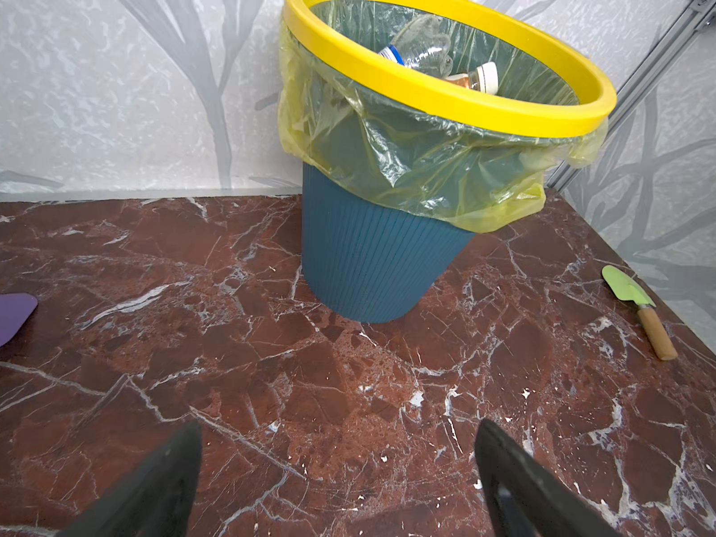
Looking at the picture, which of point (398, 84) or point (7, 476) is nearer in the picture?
point (398, 84)

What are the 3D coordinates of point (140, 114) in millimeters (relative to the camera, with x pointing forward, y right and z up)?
(413, -315, 208)

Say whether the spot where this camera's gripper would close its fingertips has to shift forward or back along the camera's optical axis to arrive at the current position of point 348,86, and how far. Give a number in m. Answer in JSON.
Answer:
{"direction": "forward", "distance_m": 0.092}

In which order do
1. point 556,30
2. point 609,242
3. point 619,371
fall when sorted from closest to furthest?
point 619,371 < point 556,30 < point 609,242

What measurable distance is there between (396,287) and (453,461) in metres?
0.19

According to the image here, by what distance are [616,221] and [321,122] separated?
79.3cm

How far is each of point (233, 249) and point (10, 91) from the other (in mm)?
319

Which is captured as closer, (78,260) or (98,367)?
(98,367)

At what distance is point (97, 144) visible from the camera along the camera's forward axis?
1.382 ft

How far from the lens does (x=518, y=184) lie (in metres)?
0.25

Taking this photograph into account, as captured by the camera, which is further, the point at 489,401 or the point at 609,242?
the point at 609,242

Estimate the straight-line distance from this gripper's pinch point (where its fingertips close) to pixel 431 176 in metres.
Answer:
0.17

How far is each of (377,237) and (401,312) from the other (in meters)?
0.16

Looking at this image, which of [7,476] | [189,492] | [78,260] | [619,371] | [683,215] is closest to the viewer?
[189,492]

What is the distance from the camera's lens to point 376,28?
0.34 m

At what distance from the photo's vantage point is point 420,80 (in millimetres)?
171

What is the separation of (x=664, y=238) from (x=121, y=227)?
3.263ft

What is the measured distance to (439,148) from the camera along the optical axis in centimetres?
19.4

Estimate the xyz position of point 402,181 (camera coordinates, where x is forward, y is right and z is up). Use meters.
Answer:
(0.211, 0.030, 0.056)

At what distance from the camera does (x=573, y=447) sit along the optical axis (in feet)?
1.29

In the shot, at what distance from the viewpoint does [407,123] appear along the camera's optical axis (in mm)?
186

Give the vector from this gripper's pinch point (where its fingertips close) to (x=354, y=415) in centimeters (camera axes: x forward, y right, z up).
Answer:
(25.4, 0.2, -10.8)

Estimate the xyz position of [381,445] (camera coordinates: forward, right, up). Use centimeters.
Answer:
(33.7, 2.5, -18.4)

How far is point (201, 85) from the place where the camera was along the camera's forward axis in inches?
16.30

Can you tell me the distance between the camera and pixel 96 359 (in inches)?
12.34

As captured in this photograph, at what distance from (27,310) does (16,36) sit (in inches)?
11.50

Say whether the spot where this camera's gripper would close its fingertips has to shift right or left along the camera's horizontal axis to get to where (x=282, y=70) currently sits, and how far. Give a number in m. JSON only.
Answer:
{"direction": "left", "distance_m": 0.053}
